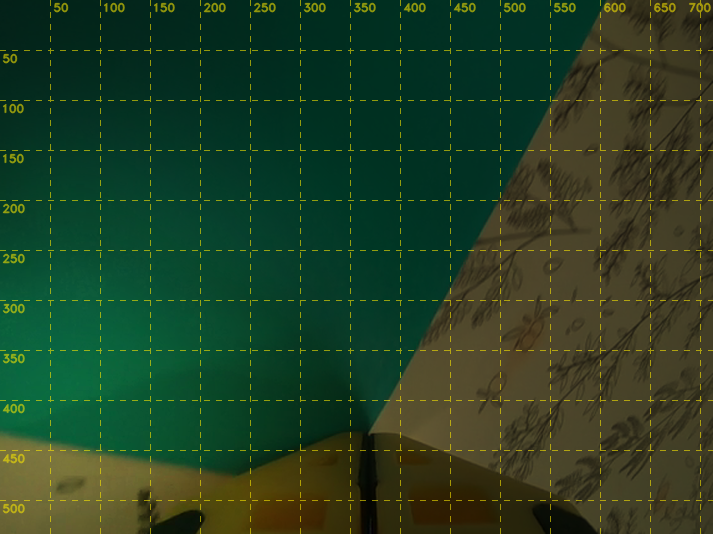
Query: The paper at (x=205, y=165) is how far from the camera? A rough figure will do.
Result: Seen from the camera, the paper at (x=205, y=165) lies at a depth of 64 millimeters.
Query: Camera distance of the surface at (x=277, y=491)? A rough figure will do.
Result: Seen from the camera, the surface at (x=277, y=491) lies at a depth of 69 millimeters.
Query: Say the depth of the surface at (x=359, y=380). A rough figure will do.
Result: Along the camera's viewing axis, the surface at (x=359, y=380) is 89 millimeters out.
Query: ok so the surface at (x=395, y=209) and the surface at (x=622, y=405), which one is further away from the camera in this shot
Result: Of the surface at (x=395, y=209) and the surface at (x=622, y=405), the more remote from the camera is the surface at (x=622, y=405).
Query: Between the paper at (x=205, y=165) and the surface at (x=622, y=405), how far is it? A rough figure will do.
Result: A string stretched from the surface at (x=622, y=405) to the paper at (x=205, y=165) would measure 152 millimeters.
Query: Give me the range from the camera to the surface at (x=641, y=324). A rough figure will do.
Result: In this image, the depth of the surface at (x=641, y=324) is roughly 147 millimeters.
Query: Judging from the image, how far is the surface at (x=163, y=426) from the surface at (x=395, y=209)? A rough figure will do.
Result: Between the surface at (x=163, y=426) and the surface at (x=395, y=209), the distance is 50 millimeters.
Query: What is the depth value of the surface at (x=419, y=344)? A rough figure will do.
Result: The surface at (x=419, y=344) has a depth from the camera of 95 millimeters.
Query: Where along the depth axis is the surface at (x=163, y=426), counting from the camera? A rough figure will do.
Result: The estimated depth of the surface at (x=163, y=426) from the camera is 70 millimeters.
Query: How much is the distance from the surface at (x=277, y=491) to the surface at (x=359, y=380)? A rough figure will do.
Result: The real-world distance between the surface at (x=277, y=491) and the surface at (x=359, y=380) is approximately 26 millimeters.
